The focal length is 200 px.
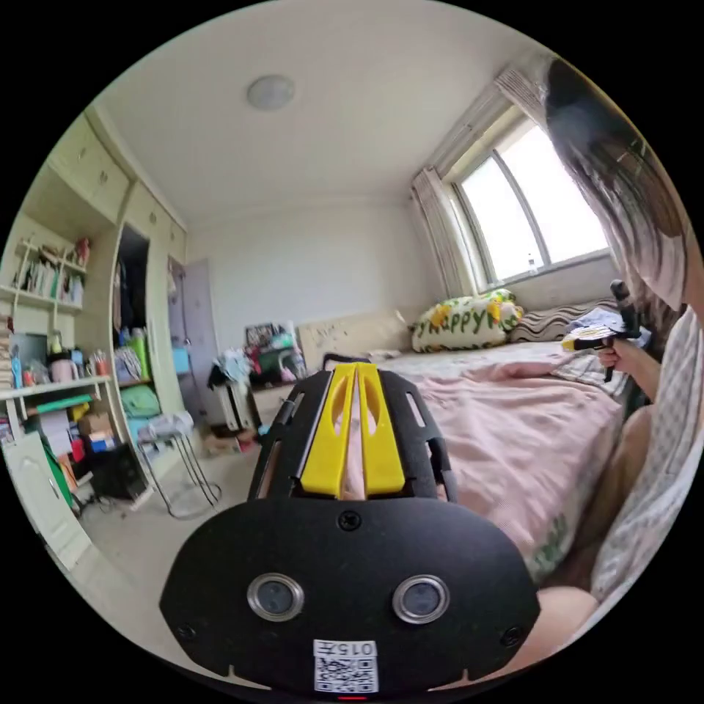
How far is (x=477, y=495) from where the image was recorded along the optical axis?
206 mm

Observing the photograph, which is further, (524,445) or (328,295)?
(328,295)

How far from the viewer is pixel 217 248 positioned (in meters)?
2.315

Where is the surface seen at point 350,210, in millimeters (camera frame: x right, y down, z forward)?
(-60, -2279, 2694)

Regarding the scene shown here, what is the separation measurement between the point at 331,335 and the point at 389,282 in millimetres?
1150

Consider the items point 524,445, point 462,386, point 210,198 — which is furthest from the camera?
point 210,198

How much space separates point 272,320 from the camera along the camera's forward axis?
252.6 cm

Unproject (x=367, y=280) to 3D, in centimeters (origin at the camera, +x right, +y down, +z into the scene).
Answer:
(17.2, -109.0, 275.2)

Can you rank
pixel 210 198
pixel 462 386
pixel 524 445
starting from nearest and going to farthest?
pixel 524 445
pixel 462 386
pixel 210 198

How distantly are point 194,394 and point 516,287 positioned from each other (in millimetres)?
4066

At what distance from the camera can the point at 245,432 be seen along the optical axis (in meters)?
1.804

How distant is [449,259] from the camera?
2.328m

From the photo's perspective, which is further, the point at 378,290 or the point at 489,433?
the point at 378,290

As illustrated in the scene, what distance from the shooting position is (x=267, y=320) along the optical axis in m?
2.512

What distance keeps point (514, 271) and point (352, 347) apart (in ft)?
7.239

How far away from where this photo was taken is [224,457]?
5.262ft

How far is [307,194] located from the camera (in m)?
2.409

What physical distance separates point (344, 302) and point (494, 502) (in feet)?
8.879

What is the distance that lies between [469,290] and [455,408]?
2.205 metres

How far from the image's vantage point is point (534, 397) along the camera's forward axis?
1.383ft

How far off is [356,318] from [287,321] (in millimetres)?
905

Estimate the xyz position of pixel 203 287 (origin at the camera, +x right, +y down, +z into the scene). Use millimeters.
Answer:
(-2094, -976, 2283)

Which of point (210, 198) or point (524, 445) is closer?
point (524, 445)
